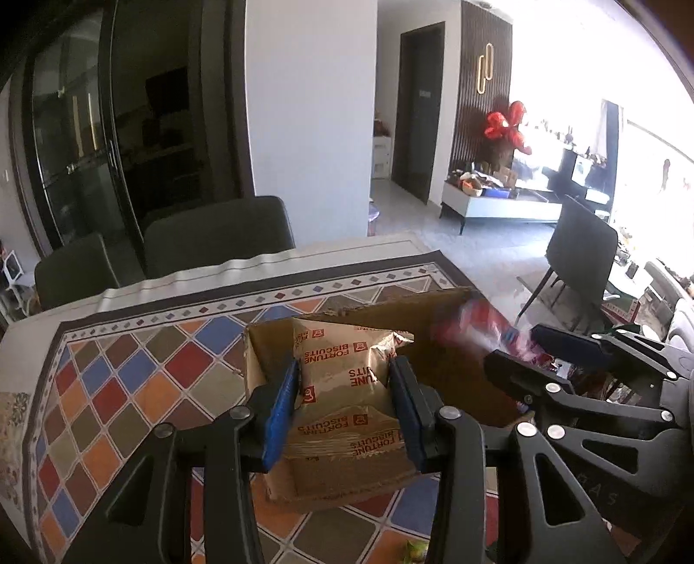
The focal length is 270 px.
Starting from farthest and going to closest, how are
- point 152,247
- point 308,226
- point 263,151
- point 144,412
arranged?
point 308,226 → point 263,151 → point 152,247 → point 144,412

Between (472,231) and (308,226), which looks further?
(472,231)

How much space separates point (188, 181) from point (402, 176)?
265.7 centimetres

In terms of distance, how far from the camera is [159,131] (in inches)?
83.51

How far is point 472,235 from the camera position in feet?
7.329

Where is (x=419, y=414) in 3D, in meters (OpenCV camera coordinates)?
(0.025, 0.039, 0.077)

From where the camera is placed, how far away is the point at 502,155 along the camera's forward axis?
6.472 ft

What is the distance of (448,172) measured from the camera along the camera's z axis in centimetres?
217.8

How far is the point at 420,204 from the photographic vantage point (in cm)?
271.9

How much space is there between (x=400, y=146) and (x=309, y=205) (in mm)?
2400

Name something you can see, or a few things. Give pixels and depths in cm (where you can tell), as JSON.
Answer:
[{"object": "red packet", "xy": [481, 321]}, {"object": "open cardboard box", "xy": [433, 365], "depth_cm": 30.7}]

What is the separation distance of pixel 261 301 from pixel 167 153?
3.011 m

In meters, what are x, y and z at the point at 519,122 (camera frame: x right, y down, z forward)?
(1.728, -1.691, 1.779)

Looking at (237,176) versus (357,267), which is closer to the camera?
(357,267)

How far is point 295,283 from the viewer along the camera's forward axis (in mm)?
495

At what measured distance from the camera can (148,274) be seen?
1.672 ft

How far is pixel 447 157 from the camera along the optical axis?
83.57 inches

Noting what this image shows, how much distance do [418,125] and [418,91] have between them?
17.58 inches
